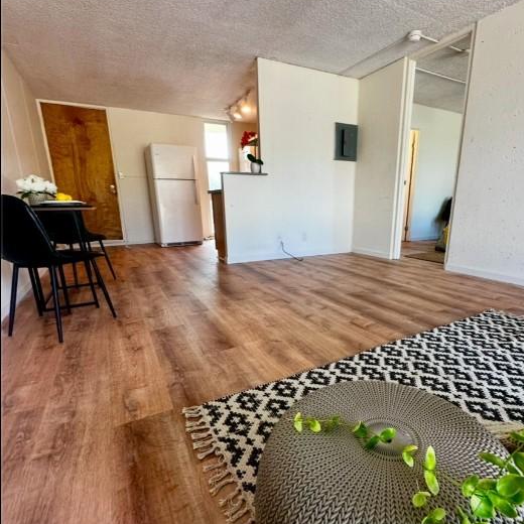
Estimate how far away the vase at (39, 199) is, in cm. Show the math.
Edge pixels: (27, 201), (55, 196)
Real size ~ 16.8 cm
Size in the image = sqrt((55 - 27)**2 + (201 - 196)**2) = 28 px
Focal length ~ 310 px
Depth = focal length * real size / size in the image = 310 * 16.8 / 28 = 186.0 cm
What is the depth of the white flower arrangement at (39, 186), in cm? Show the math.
Edge pixels: (16, 186), (56, 186)
Real size ~ 22.6 cm
Size in the image = 56 - 16 = 40 px
Depth = focal length * real size / size in the image = 310 * 22.6 / 40 = 175.2 cm
